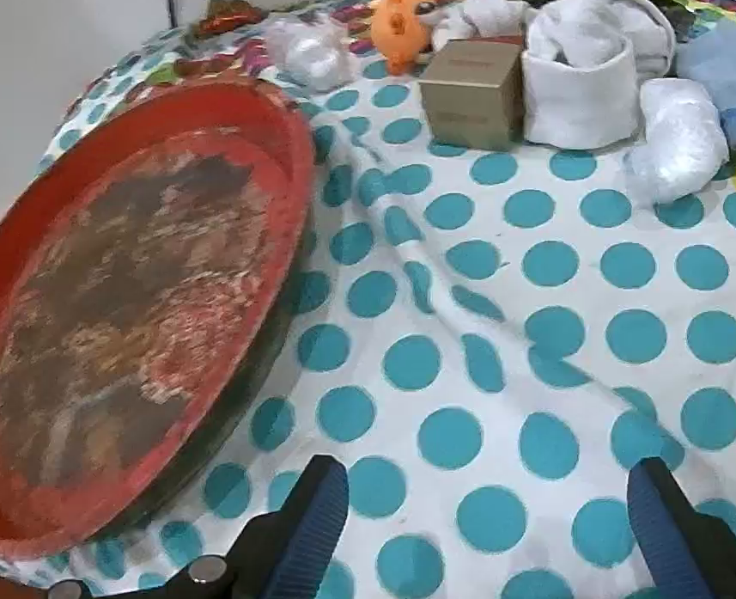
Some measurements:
1. Find the difference in distance from the camera, the surface at 688,15 versus the surface at 661,400. In cm, please. Digits only.
9.8
2. Checking: how far is the surface at 524,119 from my camera right now in cm? Digits only.
25.9
3. farther from camera: the surface at 513,398 than the surface at 530,226?
no
4. How far apart are the surface at 513,398 and the surface at 524,119 in real space, point to point in cm? Digits only.
15.5
5. What is the depth value of the surface at 432,369 in cm? Digits only.
21.0
6. Not the pixel distance, the real one: how far is the surface at 432,369 from the surface at 530,226 in cm? Digits only.
8.3
